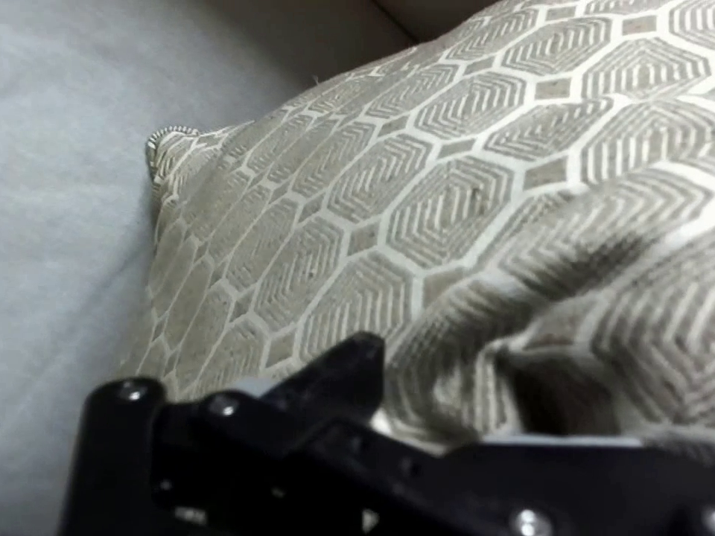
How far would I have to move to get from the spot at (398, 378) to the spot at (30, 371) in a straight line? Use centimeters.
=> ~44 centimeters
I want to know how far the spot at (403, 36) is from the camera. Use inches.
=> ~22 inches
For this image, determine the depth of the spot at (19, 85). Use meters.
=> ~0.44 meters
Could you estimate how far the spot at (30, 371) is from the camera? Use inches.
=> ~18 inches
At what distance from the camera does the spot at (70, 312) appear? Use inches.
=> ~18 inches
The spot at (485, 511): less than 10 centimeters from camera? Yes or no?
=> Yes
